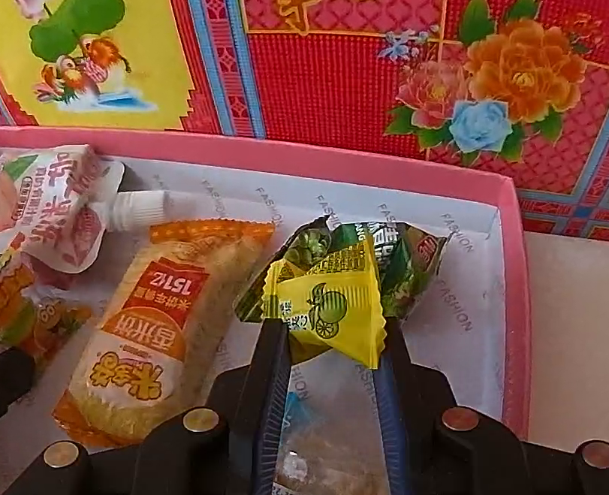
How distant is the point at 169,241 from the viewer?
0.563 feet

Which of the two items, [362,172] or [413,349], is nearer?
[413,349]

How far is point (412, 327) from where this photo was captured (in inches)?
6.23

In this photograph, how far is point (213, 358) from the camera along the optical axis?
0.518 feet

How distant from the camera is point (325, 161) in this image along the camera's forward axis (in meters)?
0.17

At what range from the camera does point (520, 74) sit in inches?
5.09

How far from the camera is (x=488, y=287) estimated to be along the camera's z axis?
0.16 meters

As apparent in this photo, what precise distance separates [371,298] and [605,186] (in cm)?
12.0

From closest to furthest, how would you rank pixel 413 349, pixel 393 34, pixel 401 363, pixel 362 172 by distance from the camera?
1. pixel 401 363
2. pixel 393 34
3. pixel 413 349
4. pixel 362 172

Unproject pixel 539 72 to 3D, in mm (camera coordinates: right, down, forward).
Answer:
(75, -55, 126)

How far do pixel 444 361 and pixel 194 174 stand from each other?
13.0 cm

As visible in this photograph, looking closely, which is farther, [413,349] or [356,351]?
[413,349]

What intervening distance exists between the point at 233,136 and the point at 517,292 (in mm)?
122

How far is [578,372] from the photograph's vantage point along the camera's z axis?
142 mm

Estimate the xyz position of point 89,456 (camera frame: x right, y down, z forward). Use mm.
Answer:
(-40, 39, 73)

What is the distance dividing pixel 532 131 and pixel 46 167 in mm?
203

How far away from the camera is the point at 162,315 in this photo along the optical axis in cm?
14.7

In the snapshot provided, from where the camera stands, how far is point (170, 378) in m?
0.14

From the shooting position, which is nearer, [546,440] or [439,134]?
[546,440]

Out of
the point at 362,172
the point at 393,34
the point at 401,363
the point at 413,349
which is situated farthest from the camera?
the point at 362,172

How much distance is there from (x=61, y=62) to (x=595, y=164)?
22.2 centimetres

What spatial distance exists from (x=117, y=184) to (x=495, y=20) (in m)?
0.17

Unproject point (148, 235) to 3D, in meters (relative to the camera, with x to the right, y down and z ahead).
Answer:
(-0.066, -0.004, 0.187)
